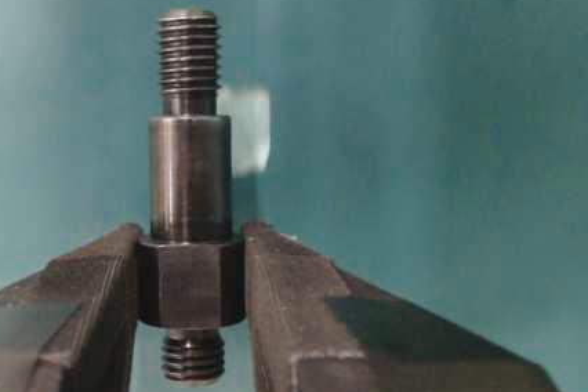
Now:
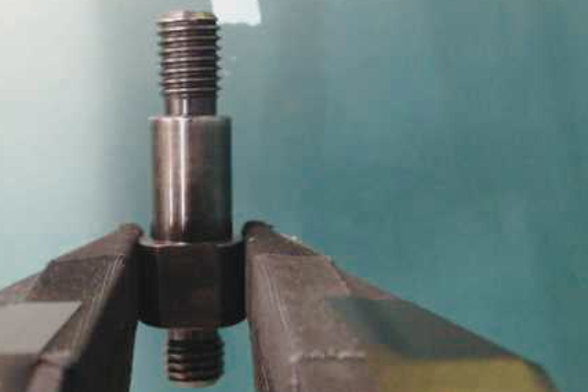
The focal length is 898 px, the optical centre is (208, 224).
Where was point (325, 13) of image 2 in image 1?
out of view
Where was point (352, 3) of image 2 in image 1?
out of view
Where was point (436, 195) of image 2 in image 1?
out of view
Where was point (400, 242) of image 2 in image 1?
[394, 42]
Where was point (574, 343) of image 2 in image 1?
[561, 180]
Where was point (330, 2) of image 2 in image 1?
out of view
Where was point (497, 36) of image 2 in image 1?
out of view
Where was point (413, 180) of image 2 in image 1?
out of view
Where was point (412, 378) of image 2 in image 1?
on the gripper
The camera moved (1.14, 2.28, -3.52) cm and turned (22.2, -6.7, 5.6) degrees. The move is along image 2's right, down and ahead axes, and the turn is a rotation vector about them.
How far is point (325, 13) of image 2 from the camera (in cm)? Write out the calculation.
In image 1: out of view, so can't triangulate
Depth ≈ 21.5 cm
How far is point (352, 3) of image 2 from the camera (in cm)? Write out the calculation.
In image 1: out of view, so can't triangulate
Depth ≈ 21.5 cm
